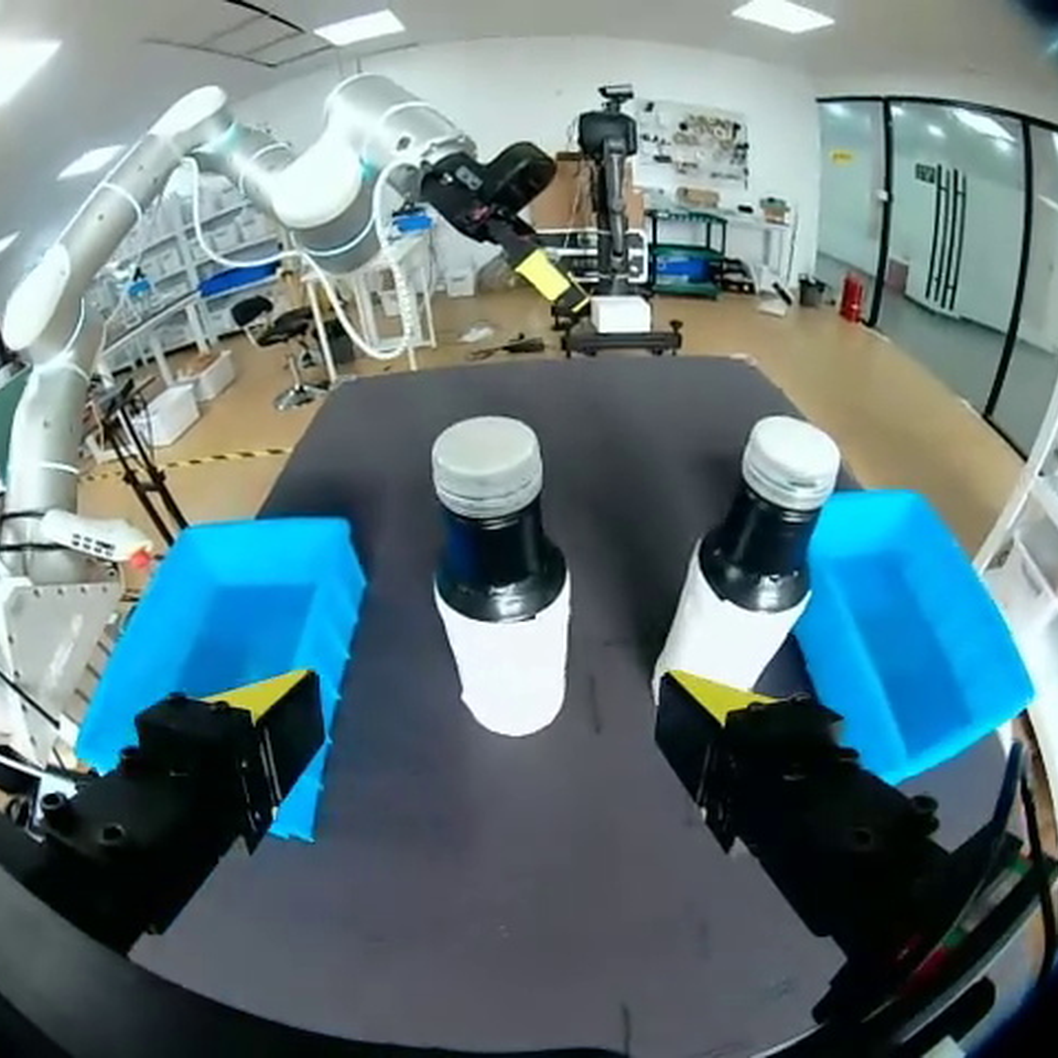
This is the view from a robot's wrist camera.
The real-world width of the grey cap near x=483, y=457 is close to 3.7 centimetres.
